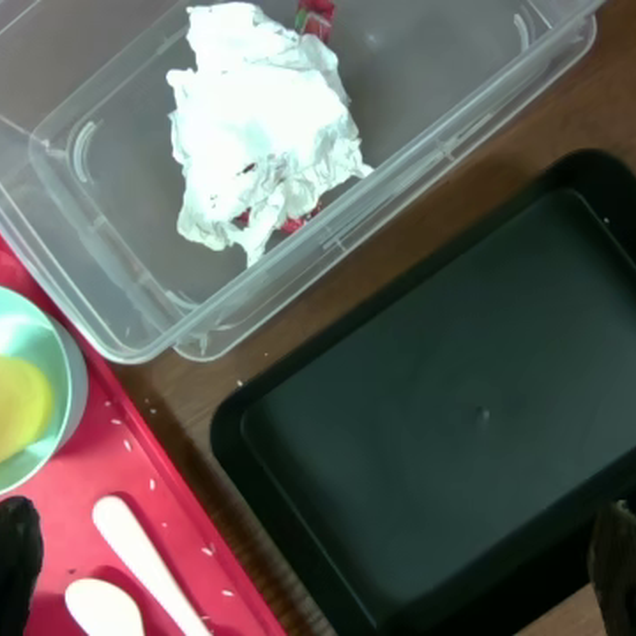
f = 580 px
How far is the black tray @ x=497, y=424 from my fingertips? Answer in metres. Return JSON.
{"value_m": 0.268}
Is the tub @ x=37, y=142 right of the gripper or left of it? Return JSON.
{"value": "left"}
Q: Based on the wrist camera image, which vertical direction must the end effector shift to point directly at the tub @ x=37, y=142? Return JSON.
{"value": "up"}
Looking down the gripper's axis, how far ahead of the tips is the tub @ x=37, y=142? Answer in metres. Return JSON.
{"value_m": 0.297}
